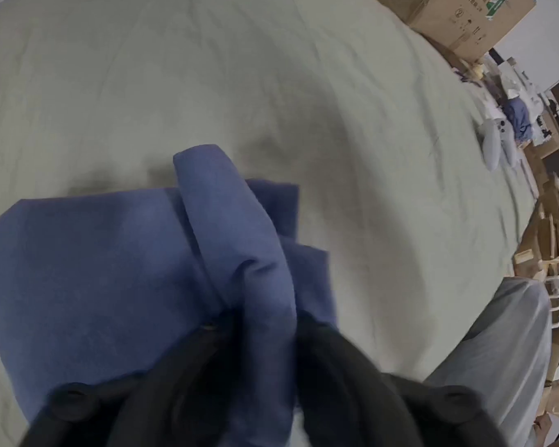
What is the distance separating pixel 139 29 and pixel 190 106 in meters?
0.148

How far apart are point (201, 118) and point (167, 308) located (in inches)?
5.40

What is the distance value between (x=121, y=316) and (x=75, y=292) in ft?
0.103

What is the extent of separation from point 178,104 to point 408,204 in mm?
225

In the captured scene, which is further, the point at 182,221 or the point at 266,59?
the point at 266,59

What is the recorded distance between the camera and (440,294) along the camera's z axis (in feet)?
0.650

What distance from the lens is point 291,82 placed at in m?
0.198

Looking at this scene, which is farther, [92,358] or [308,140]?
[308,140]

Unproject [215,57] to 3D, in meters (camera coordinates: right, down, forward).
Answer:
(-0.059, -0.160, 0.180)

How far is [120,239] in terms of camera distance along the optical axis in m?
0.110

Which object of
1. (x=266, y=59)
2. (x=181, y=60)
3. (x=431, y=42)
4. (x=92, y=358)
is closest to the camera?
(x=92, y=358)

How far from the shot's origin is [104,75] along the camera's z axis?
0.142 meters

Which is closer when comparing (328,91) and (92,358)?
(92,358)

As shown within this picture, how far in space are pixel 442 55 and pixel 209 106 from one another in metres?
0.703

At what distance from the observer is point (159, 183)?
0.140 metres

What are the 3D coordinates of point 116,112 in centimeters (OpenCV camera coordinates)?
(-12.9, -8.7, 14.0)

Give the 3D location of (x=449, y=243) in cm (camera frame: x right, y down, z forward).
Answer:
(19.1, 2.5, 21.8)

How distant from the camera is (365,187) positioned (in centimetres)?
19.2

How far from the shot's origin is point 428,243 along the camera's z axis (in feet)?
0.673

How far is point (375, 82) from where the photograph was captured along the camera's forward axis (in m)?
0.244

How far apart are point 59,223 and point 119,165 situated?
0.192ft

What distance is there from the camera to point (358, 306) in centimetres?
16.6

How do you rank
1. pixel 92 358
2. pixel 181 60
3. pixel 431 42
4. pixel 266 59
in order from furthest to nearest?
pixel 431 42 > pixel 266 59 > pixel 181 60 > pixel 92 358
